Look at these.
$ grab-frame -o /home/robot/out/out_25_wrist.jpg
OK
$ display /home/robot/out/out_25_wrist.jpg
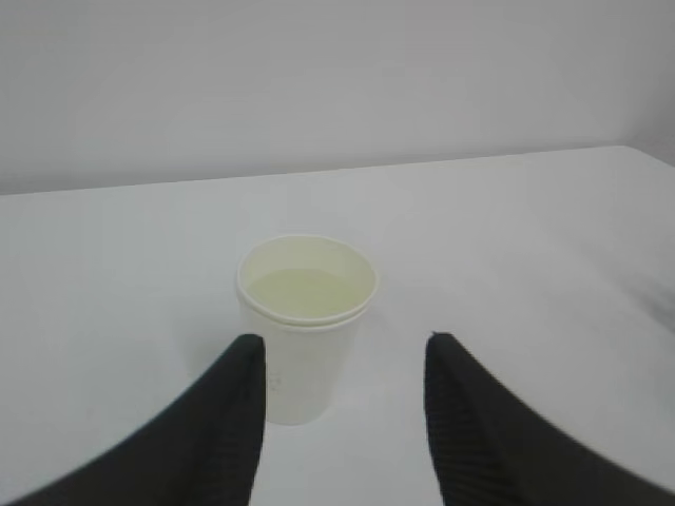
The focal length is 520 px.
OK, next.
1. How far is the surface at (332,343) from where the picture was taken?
0.250 m or so.
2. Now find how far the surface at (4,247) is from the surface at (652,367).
That's roughly 0.469 m.
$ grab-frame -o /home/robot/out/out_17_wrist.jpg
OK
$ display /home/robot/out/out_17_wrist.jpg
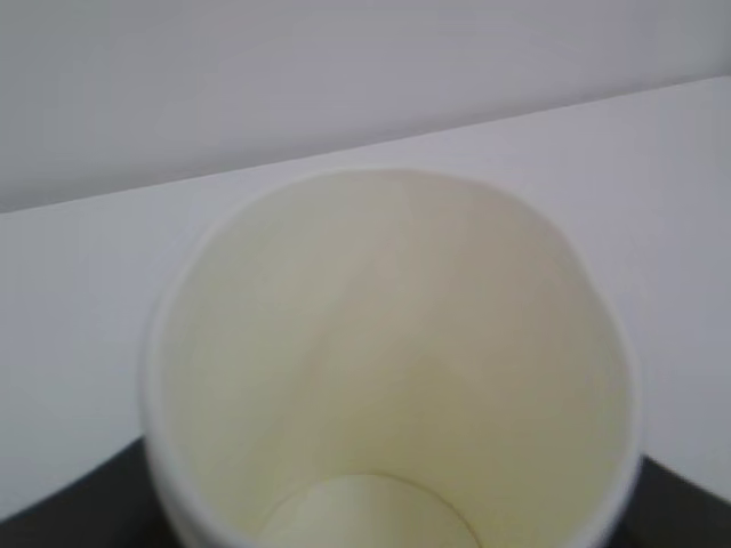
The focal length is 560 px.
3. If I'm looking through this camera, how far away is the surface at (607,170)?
The camera is 0.417 m from the surface at (607,170).
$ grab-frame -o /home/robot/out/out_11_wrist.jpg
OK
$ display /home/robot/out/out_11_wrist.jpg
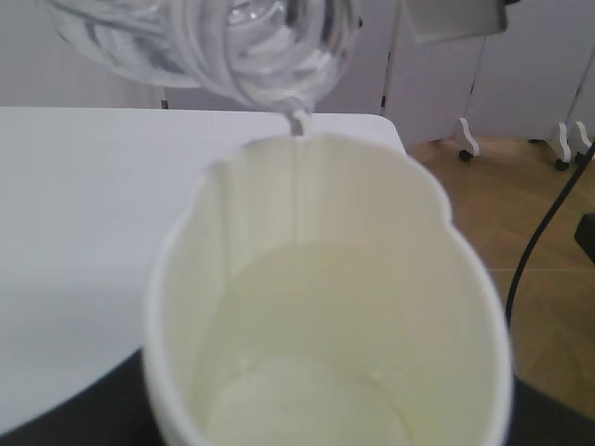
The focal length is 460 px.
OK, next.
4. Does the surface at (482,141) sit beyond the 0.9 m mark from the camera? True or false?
true
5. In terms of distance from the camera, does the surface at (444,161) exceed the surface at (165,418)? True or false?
true
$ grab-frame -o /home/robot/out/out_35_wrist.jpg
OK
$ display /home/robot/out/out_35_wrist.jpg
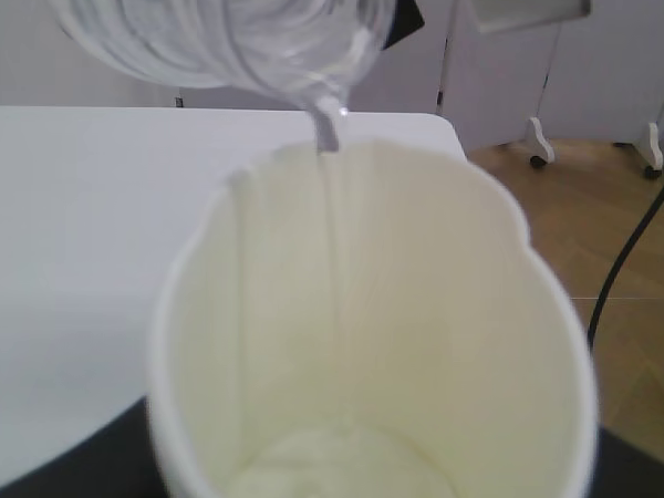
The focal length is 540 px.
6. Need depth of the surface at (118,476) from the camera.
About 0.070 m.
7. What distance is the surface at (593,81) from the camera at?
The depth is 1.789 m.
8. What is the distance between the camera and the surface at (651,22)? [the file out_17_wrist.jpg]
It's roughly 0.567 m from the lens.
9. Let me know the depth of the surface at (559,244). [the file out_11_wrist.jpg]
It's 1.486 m away.
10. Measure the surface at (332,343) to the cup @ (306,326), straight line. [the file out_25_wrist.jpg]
Straight line: 0.022 m.
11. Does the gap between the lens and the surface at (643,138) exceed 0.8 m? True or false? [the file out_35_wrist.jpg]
true
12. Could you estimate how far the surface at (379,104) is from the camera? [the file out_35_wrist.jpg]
Looks like 1.675 m.
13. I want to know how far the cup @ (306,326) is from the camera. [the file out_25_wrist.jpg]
That's 0.235 m.
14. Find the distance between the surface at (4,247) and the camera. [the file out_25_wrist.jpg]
The depth is 0.370 m.
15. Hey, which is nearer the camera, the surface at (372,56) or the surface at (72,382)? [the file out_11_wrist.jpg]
The surface at (72,382) is closer to the camera.
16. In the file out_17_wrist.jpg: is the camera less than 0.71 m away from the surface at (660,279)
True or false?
true
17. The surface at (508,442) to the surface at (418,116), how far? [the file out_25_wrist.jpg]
approx 0.555 m
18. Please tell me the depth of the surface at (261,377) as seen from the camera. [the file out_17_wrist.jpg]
Roughly 0.115 m from the viewpoint.
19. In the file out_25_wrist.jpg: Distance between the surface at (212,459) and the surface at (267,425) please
Roughly 0.217 m.
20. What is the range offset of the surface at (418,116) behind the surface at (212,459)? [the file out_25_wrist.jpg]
Depth difference is 0.522 m.
